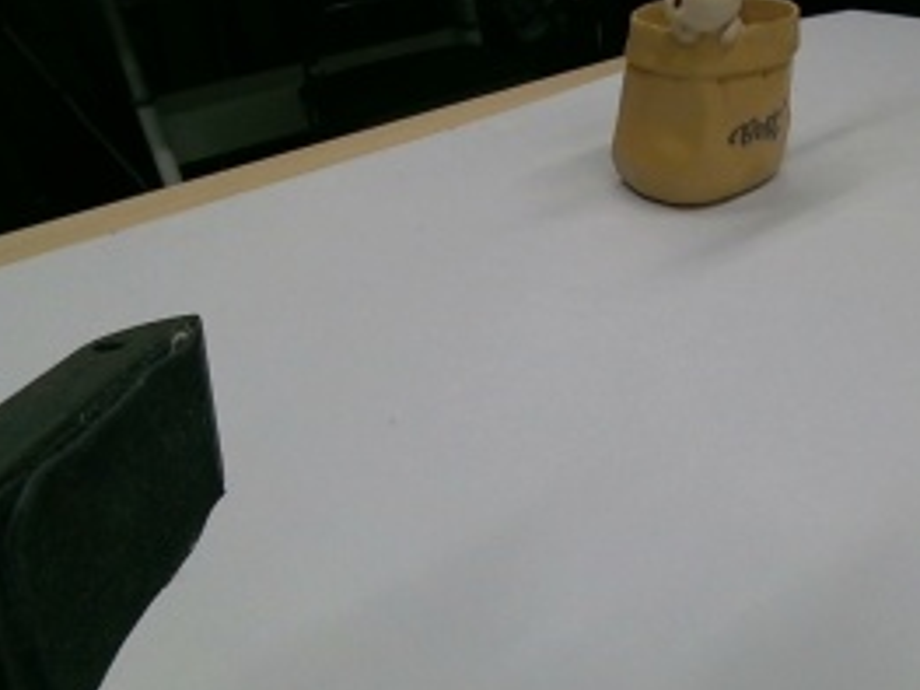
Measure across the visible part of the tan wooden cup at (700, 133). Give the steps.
Actual span ≈ 7.3 cm
Edges: (694, 206), (710, 35)
Span in pixels = √((710 − 694)² + (206 − 35)²) = 172 px
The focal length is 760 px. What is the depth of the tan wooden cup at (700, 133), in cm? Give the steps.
Depth = focal length × actual span / span in pixels = 760 × 7.3 / 172 = 32.3 cm
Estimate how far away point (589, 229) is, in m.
0.343
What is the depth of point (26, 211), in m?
1.586
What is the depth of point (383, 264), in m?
0.330
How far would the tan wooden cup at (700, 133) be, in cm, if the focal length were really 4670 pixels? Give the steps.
Depth = focal length × actual span / span in pixels = 4670 × 7.3 / 172 = 198.2 cm
